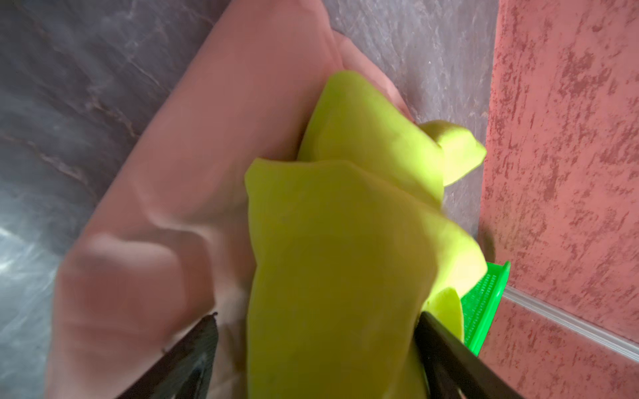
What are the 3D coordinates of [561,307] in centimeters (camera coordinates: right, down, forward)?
(80.8, 33.8, 74.2)

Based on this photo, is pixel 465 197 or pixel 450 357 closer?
pixel 450 357

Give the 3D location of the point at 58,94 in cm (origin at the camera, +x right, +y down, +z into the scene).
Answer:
(-9.7, -3.6, 8.4)

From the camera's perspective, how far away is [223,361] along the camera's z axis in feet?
0.38

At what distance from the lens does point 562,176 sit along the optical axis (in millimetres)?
472

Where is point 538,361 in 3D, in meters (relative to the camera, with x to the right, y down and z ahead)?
(0.713, 0.493, 0.721)

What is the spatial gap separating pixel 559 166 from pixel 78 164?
0.71 meters

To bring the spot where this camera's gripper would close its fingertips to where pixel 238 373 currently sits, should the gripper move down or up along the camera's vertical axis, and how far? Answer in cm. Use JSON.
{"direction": "down", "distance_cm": 3.8}

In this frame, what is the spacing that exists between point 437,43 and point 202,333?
0.32 m

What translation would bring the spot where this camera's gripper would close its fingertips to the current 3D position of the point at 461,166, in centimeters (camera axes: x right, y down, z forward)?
(12.4, -7.6, 9.8)

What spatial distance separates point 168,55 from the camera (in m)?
0.10

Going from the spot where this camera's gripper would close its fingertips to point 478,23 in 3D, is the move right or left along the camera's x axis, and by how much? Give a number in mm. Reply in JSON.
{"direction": "right", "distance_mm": 223}

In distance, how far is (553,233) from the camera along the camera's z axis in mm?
575

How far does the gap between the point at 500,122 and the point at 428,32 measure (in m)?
0.38

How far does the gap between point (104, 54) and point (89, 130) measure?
0.096ft

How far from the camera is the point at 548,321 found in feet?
2.52

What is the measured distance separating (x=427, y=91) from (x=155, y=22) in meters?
0.27

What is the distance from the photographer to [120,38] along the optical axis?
91 millimetres

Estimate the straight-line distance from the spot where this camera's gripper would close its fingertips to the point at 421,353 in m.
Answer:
0.04

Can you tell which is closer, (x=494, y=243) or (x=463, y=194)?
(x=463, y=194)

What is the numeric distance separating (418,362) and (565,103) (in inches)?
21.48

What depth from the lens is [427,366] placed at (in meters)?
0.09

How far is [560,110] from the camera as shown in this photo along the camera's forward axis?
40.4 cm

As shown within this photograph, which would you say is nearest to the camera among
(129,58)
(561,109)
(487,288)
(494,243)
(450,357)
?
(450,357)

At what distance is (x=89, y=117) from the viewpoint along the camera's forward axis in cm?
9.1

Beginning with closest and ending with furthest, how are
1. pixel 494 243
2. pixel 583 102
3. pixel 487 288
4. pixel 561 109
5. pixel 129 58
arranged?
pixel 129 58, pixel 583 102, pixel 561 109, pixel 487 288, pixel 494 243

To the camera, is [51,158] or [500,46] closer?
[51,158]
